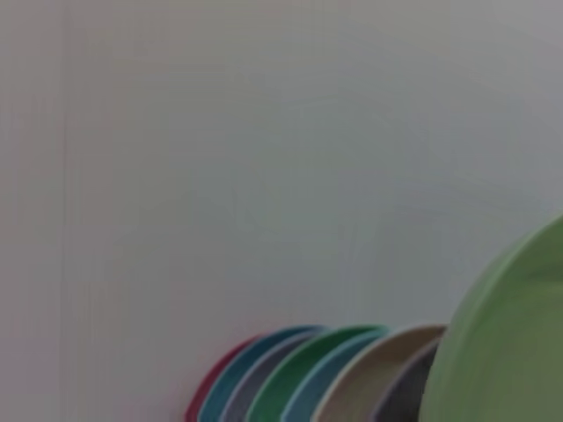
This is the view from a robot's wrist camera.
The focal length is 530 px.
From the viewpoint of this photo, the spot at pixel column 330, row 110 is 19.3 inches away.
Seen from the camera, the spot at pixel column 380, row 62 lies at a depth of 19.8 inches.
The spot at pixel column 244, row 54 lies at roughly 18.0 inches from the camera.
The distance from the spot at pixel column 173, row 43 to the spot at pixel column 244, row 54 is 2.3 inches.
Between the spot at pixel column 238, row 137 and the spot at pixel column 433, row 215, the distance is 7.5 inches.
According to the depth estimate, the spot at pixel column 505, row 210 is 19.7 inches from the camera.
